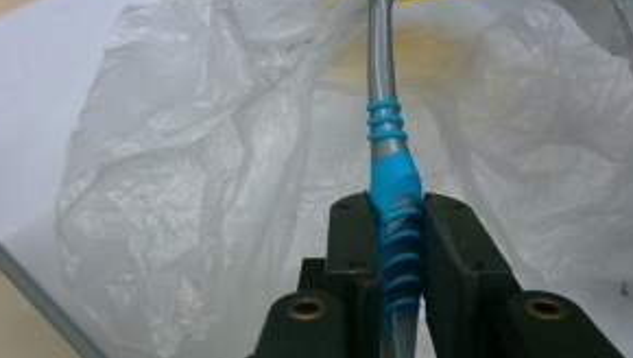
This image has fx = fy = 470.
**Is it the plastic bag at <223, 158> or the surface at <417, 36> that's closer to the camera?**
The plastic bag at <223, 158>.

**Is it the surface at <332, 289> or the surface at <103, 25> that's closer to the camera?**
The surface at <332, 289>.

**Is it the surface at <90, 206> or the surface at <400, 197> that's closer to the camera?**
The surface at <400, 197>.

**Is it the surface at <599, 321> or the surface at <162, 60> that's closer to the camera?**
The surface at <599, 321>.

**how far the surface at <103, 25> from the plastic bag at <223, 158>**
26.2 cm.

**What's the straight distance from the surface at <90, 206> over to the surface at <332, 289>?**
15.3 cm.

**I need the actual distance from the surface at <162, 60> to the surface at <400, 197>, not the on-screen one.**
29.1 cm.

